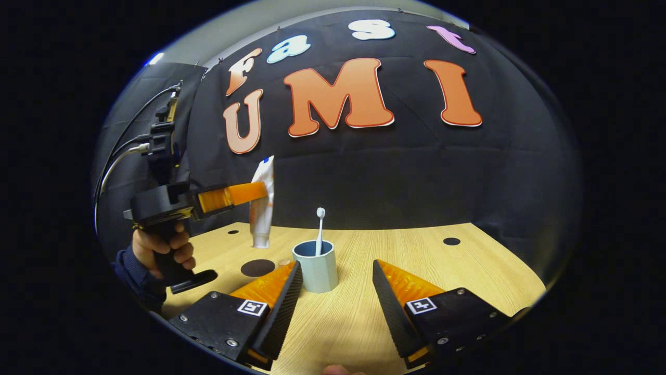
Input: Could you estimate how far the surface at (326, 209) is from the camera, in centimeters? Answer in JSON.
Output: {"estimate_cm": 61.1}
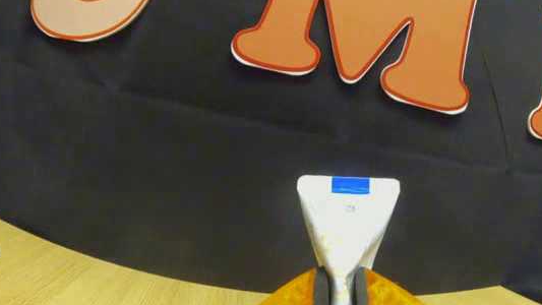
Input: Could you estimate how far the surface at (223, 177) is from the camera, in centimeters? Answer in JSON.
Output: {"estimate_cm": 49.2}
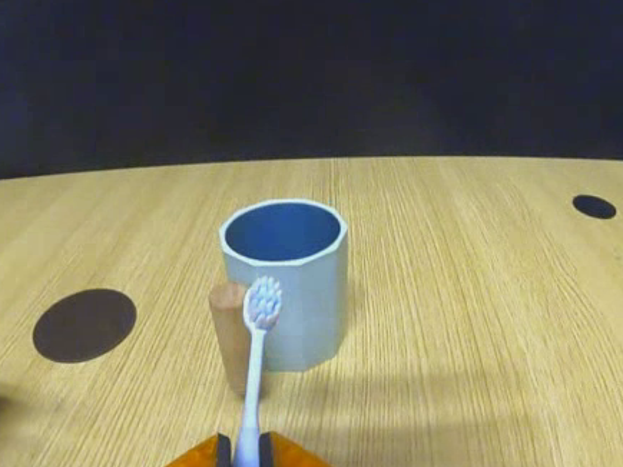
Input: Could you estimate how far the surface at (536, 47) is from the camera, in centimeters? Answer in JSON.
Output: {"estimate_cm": 45.0}
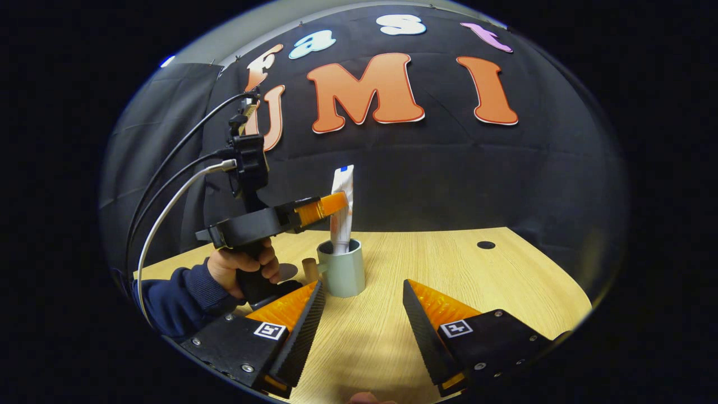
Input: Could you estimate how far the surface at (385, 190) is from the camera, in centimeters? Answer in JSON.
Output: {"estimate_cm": 55.6}
